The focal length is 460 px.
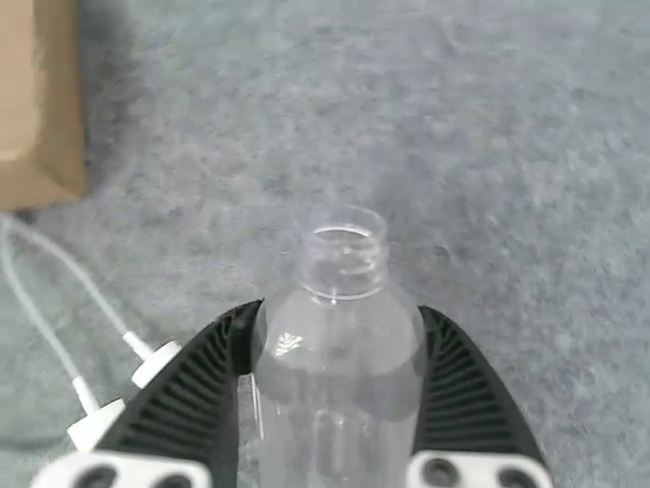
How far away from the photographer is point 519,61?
269 mm

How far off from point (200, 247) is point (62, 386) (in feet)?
0.296

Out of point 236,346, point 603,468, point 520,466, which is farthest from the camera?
point 603,468

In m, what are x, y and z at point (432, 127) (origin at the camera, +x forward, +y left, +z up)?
(0.256, -0.054, 0.065)

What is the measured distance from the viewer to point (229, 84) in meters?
0.255

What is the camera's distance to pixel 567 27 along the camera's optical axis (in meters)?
0.277

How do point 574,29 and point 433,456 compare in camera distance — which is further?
point 574,29

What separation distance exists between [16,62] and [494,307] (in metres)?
0.248

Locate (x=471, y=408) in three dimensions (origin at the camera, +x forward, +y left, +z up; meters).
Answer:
(0.092, -0.028, -0.033)

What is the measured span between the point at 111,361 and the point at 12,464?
6.1 centimetres

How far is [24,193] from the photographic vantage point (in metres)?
0.215

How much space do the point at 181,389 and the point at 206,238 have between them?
0.486ft

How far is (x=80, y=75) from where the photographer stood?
0.815 ft

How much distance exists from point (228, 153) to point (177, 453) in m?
0.188

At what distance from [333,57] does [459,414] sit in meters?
0.222

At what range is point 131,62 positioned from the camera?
25.4 centimetres

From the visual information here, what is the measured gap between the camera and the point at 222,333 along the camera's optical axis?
0.116 m

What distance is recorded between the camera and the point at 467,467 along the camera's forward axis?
0.251 ft

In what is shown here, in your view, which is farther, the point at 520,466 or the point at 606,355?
the point at 606,355

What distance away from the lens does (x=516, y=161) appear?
0.835ft

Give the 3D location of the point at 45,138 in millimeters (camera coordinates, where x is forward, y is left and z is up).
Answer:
(190, 120, 44)

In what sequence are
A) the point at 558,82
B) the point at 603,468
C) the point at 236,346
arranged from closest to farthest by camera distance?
the point at 236,346, the point at 603,468, the point at 558,82

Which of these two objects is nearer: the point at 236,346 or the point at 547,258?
the point at 236,346
